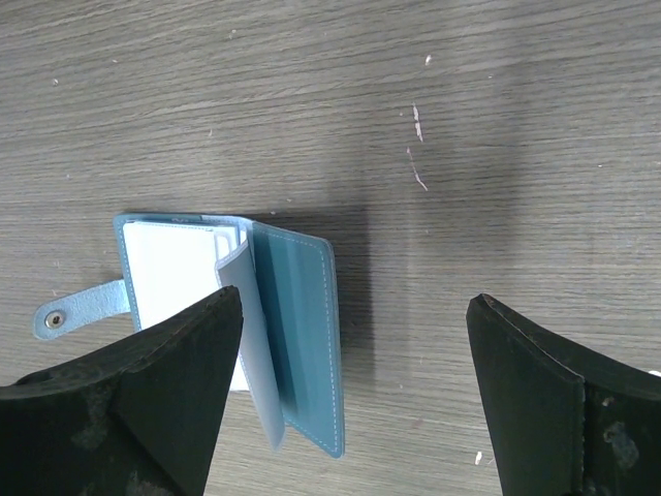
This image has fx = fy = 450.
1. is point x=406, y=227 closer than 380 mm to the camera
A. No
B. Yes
B
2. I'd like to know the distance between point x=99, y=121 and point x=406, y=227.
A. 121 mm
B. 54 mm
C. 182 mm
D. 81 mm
C
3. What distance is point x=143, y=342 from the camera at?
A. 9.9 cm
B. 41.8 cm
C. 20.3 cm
A
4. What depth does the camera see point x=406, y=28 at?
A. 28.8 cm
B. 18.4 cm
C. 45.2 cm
B
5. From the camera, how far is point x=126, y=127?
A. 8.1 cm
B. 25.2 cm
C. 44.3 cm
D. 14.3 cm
B
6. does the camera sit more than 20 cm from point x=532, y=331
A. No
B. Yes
A
